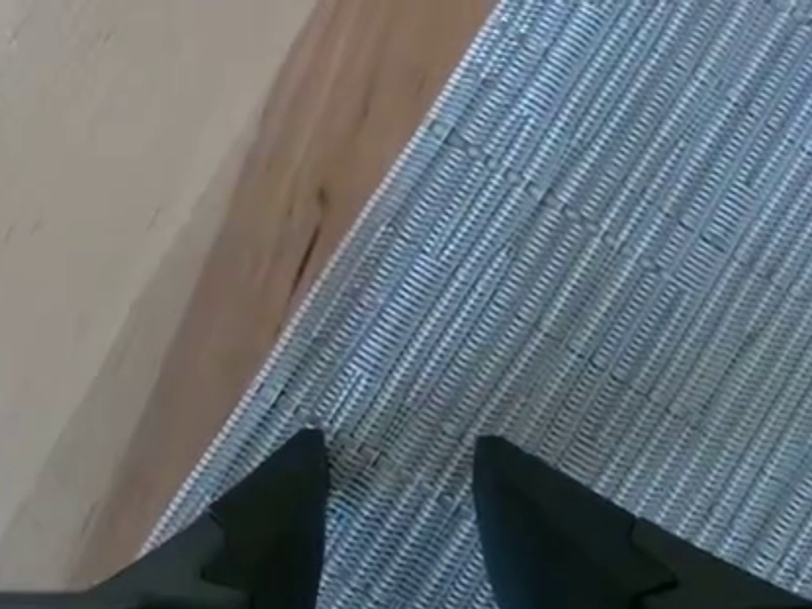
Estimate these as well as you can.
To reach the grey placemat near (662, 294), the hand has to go right.
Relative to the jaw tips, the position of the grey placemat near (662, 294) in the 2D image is higher.
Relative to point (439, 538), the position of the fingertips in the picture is higher.
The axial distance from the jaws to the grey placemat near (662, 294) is 1.7 cm.
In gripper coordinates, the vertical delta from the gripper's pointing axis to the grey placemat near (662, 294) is 2.7 cm up.
